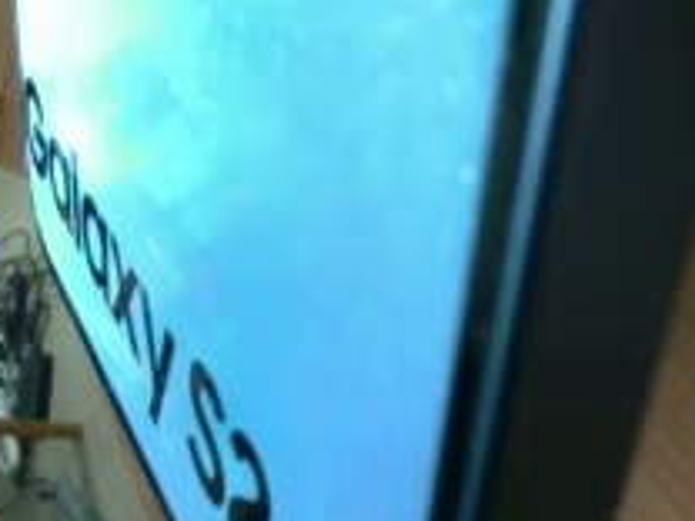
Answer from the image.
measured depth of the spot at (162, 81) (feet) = 0.2
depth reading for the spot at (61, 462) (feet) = 7.9
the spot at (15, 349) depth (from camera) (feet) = 9.2
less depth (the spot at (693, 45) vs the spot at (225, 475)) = spot at (693, 45)
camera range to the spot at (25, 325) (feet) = 9.1
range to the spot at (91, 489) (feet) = 7.5
